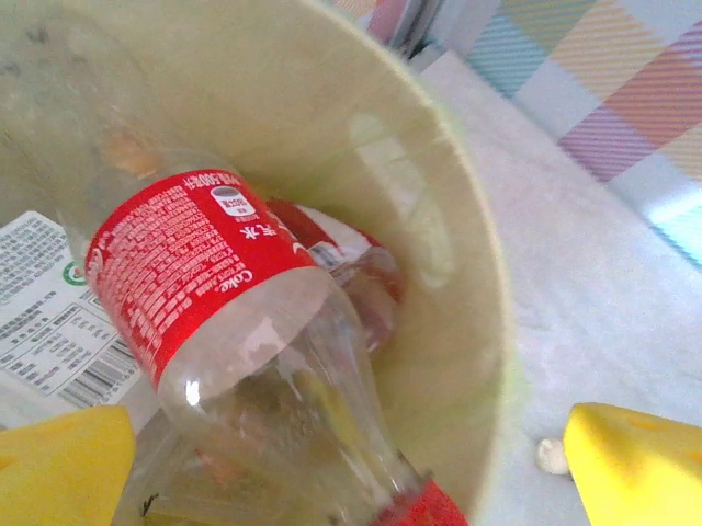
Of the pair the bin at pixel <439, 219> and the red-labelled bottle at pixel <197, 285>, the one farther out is the bin.
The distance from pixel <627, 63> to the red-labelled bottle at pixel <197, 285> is 0.560 m.
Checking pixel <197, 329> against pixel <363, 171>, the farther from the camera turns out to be pixel <363, 171>.
